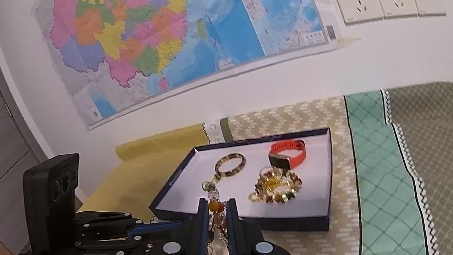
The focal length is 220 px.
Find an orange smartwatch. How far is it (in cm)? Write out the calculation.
Location: (281, 161)
Opposite edges: (268, 155), (306, 155)
Apparent size = 306 - 268 = 38 px
Physical size ≈ 6.3 cm
Depth = focal length × physical size / apparent size = 220 × 6.3 / 38 = 36.5 cm
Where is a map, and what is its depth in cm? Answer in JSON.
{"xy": [149, 9], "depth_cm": 42.4}
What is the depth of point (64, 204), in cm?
16.4
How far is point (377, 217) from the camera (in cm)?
19.7
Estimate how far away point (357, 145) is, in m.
0.305
